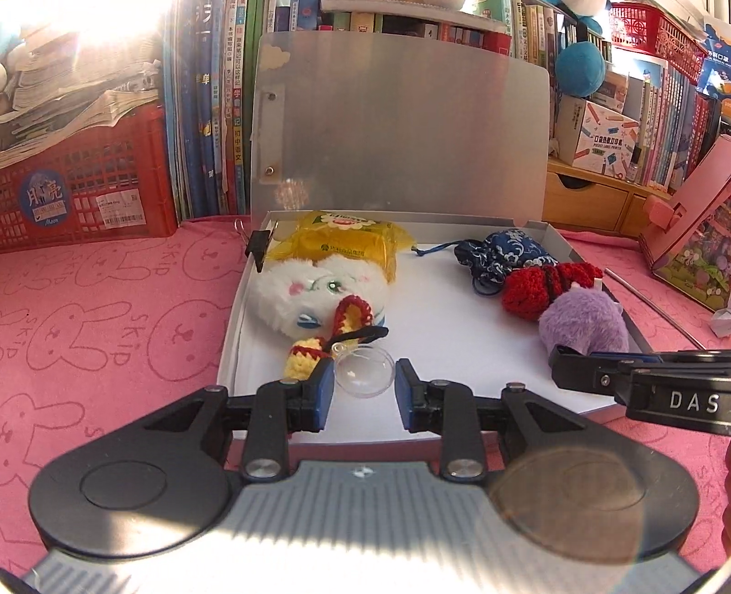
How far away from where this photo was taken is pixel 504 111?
312 millimetres

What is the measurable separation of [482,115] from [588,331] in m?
0.244

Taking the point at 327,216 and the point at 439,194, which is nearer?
the point at 327,216

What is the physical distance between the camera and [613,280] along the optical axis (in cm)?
33.1

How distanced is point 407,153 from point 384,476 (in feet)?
1.057

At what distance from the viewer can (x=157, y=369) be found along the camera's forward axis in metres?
0.192

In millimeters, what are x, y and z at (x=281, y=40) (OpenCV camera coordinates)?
(-82, -241, 263)

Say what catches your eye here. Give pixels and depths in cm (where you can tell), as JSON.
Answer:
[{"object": "open box", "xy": [457, 320], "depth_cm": 25.4}, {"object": "clear dome", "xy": [364, 376]}]

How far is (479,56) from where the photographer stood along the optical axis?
28.7 cm

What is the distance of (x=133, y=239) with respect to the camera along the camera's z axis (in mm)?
315

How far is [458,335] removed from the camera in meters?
0.241

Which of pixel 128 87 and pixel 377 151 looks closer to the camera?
pixel 128 87

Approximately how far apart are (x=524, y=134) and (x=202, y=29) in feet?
1.149

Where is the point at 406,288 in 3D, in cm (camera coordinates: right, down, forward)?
(3.4, 0.1, 28.0)

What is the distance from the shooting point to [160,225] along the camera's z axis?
0.317 meters

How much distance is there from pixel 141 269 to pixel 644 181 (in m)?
0.701

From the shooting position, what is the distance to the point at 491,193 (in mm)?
345

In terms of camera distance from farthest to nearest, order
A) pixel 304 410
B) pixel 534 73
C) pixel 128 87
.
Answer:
pixel 534 73 > pixel 128 87 > pixel 304 410
